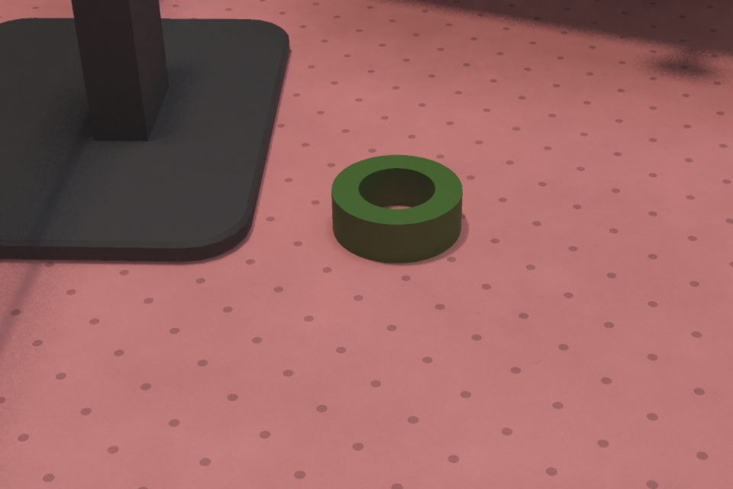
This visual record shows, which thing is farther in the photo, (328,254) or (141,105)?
(141,105)

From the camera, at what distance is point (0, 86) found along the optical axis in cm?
60.2

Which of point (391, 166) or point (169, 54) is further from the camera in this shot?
point (169, 54)

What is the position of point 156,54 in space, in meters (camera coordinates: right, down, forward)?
(-0.099, -0.090, 0.570)

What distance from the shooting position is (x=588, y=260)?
0.490m

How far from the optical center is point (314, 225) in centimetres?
51.4

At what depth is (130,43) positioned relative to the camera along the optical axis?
1.729 ft

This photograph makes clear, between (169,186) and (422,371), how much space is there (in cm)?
15.5

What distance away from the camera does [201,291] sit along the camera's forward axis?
1.563 feet

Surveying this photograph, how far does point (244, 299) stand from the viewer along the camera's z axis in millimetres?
472

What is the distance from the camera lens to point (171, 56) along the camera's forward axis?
62.8cm

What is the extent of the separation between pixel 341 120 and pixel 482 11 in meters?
0.149

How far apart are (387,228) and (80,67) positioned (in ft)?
0.734

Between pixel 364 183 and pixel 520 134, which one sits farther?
pixel 520 134

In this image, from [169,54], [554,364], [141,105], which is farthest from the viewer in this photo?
[169,54]

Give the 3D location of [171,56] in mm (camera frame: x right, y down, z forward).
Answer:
(-101, -97, 627)

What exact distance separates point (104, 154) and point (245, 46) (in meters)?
0.123

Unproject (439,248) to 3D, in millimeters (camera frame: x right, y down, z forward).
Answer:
(30, 2, 493)

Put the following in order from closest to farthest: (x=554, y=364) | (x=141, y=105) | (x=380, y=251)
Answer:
(x=554, y=364), (x=380, y=251), (x=141, y=105)

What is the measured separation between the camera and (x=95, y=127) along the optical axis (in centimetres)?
55.2

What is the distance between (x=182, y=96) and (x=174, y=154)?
56 mm

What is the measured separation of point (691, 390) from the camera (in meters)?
0.425

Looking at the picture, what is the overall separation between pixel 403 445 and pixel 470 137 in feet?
0.689
